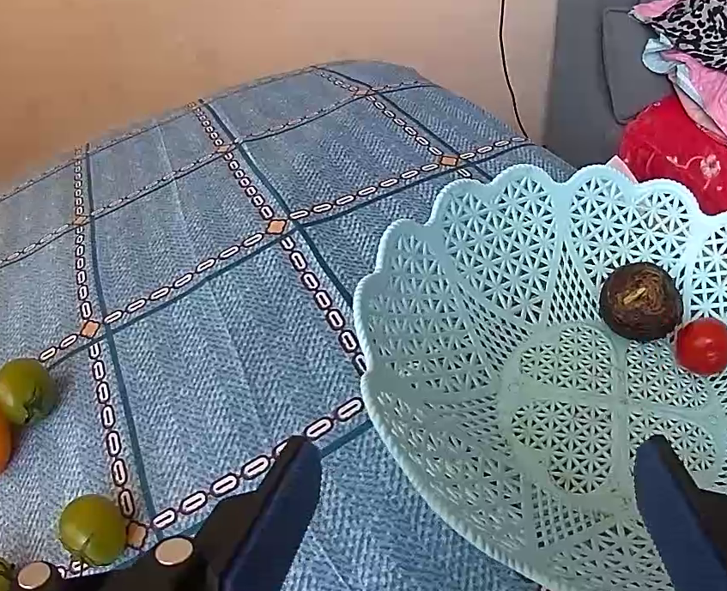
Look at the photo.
Operator: which one is more distant point (480, 18) or point (677, 196)
Robot: Point (480, 18)
Operator: which one is more distant point (344, 580) or point (520, 156)
Robot: Point (520, 156)
Operator: which one is more distant point (616, 36) or point (360, 208)
Robot: Point (616, 36)
Operator: Judging from the image, how far is point (480, 18) from point (453, 49)? [inches]
Robot: 4.4 in
Operator: does the camera sit more than 20 in from point (453, 49)
Return a boolean.
Robot: True
